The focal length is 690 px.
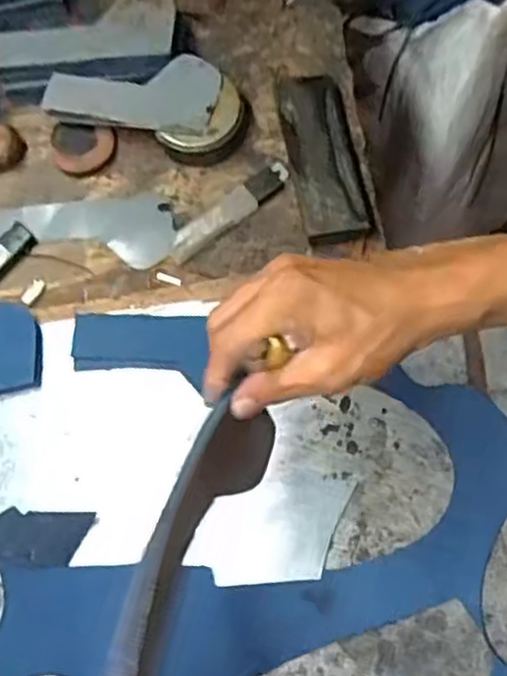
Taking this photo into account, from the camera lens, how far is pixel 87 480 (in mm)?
514

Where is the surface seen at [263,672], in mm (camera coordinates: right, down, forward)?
(5, 232, 437)

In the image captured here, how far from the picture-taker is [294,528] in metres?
0.477

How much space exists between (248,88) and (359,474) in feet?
1.194

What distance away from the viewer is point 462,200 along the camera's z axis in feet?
3.586

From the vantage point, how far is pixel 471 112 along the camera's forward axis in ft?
2.979

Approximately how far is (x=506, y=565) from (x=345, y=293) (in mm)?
235

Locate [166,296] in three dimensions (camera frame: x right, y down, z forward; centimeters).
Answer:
(-6.5, -2.4, 56.6)

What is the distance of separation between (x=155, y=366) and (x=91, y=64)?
0.273 meters

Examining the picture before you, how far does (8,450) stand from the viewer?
1.747 ft

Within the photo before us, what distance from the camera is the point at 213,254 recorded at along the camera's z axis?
606 mm

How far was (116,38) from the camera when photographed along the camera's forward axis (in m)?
0.664

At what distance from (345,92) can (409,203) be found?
42.0 cm

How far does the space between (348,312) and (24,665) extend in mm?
335

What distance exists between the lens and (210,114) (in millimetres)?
633

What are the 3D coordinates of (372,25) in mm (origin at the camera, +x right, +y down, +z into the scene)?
(144, -341, 910)

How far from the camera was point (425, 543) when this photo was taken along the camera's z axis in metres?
0.461
